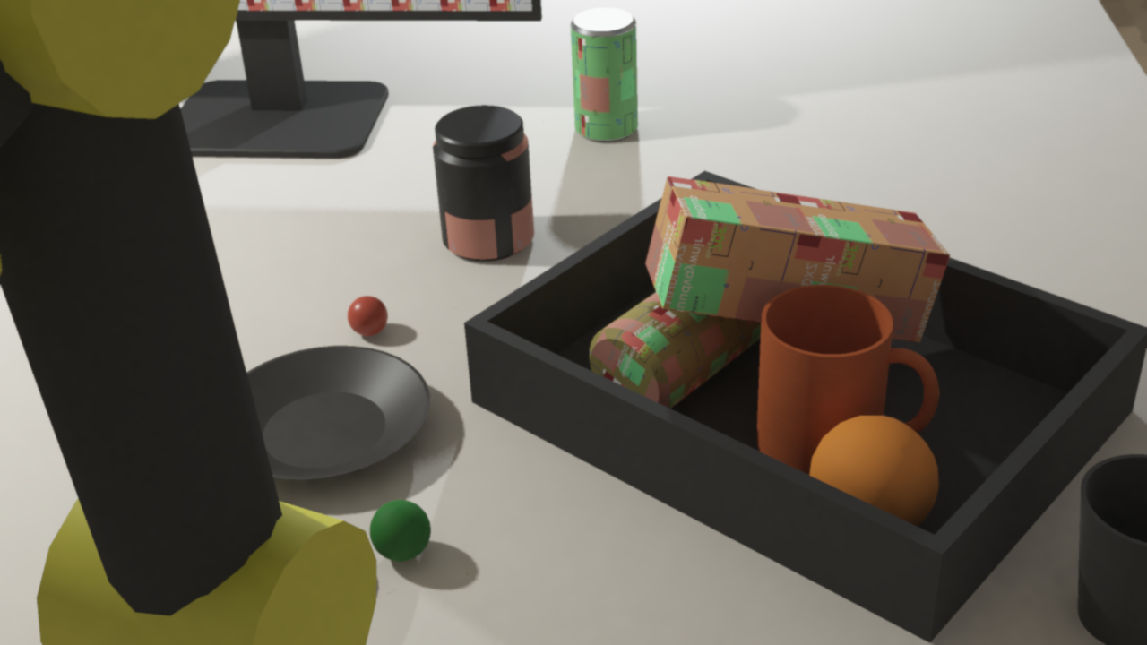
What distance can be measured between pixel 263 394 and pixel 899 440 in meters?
0.490

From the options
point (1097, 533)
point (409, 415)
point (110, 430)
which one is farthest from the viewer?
point (409, 415)

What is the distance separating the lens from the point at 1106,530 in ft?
2.753

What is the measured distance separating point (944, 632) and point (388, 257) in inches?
24.47

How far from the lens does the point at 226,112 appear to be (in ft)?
5.090

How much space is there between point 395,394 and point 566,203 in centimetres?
33.6

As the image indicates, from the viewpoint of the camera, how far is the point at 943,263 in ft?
3.438

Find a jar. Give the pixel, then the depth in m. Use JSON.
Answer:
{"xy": [483, 183], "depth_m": 1.245}

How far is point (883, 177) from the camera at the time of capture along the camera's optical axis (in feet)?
4.576

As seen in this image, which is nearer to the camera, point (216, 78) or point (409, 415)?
point (409, 415)

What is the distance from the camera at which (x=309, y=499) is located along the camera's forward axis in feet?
3.400

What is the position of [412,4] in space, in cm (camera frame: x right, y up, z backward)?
(-16.2, 32.0, -145.4)

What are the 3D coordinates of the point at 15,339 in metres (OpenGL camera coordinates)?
(-0.472, -0.015, -1.222)

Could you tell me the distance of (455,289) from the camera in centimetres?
125.9

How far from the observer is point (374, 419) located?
1.104 m

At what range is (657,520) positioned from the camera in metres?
1.004

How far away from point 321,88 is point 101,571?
3.344ft

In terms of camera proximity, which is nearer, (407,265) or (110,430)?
(110,430)
